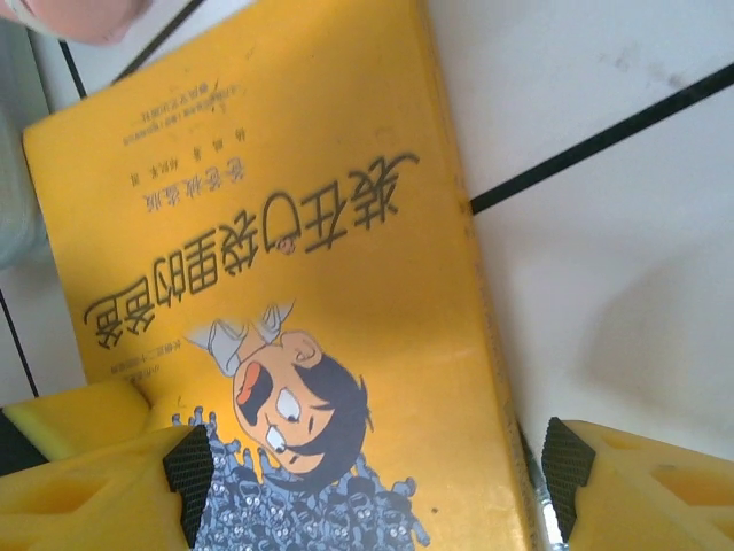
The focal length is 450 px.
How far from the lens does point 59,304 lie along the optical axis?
0.192 metres

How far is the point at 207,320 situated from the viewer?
0.451ft

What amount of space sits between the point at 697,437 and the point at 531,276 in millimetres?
49

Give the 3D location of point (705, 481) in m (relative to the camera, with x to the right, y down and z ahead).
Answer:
(0.052, 0.031, 0.068)

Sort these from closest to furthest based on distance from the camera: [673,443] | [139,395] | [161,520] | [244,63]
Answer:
[161,520] → [673,443] → [244,63] → [139,395]

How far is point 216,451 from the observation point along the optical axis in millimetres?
142

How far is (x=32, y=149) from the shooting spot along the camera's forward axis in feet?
0.536

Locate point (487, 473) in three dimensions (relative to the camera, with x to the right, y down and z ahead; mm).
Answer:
(30, 47, 110)

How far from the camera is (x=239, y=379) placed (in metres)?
0.135

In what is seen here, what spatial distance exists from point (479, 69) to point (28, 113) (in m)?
0.175

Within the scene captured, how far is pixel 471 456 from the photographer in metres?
0.110

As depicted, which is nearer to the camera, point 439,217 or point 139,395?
point 439,217

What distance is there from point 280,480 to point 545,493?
7.3 centimetres

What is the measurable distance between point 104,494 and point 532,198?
3.97 inches

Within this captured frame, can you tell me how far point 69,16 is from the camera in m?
0.138

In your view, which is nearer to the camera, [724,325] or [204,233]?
[724,325]

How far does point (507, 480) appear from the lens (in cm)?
10.8
